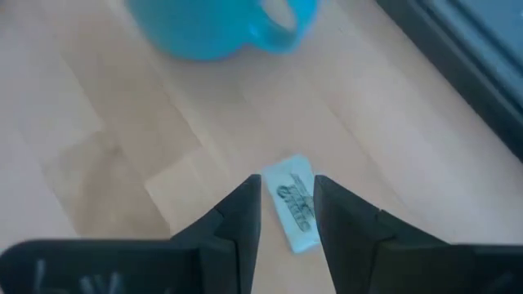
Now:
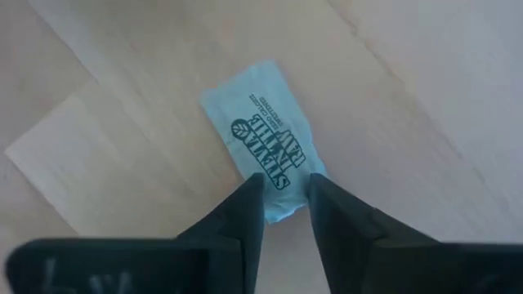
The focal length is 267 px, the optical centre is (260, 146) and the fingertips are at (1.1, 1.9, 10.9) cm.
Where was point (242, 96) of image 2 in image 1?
[285, 173]
